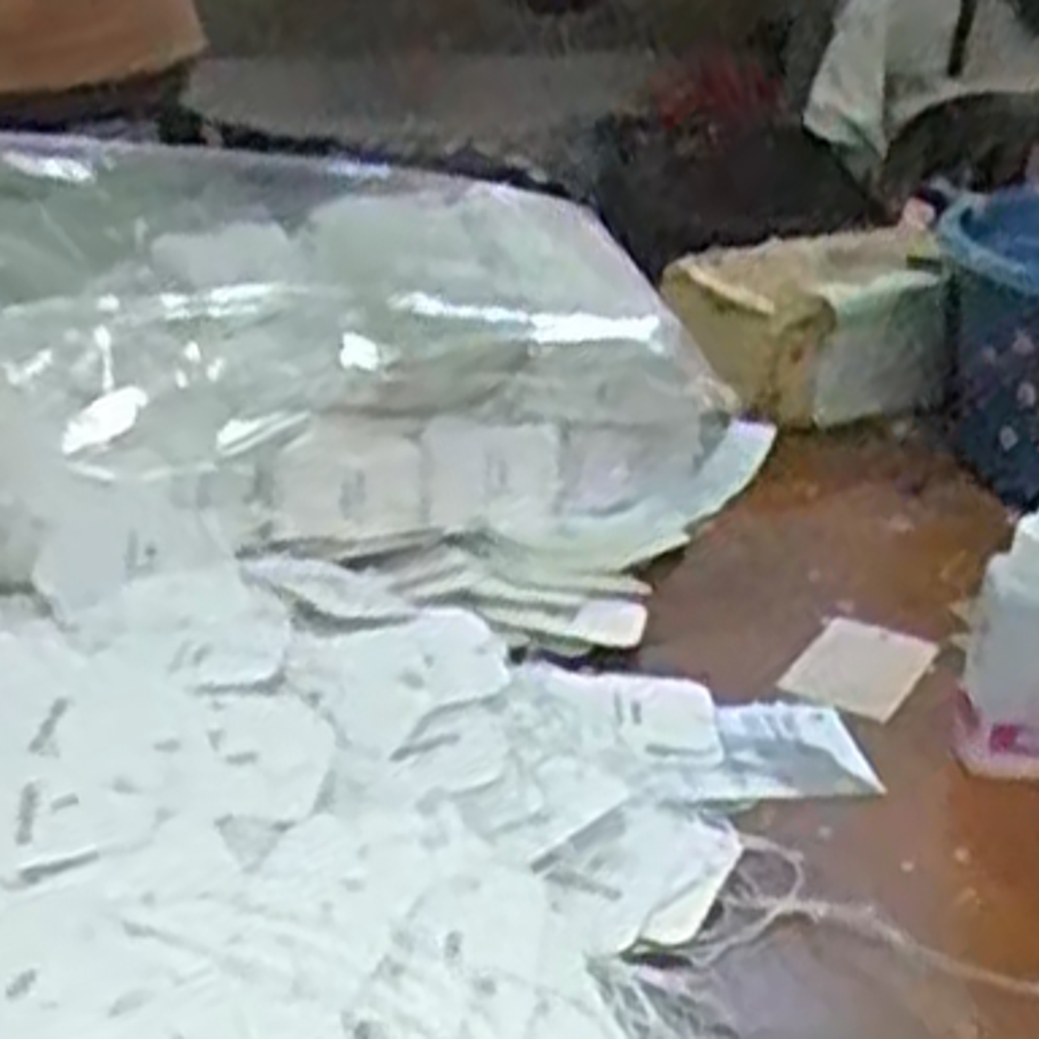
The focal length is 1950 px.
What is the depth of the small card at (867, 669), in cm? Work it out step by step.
Endpoints: (777, 685), (939, 651)
True size ≈ 7.3 cm
Size in the image = √((939 − 777)² + (685 − 651)²) = 166 px
Depth = focal length × true size ÷ size in the image = 1950 × 7.3 ÷ 166 = 85.8 cm
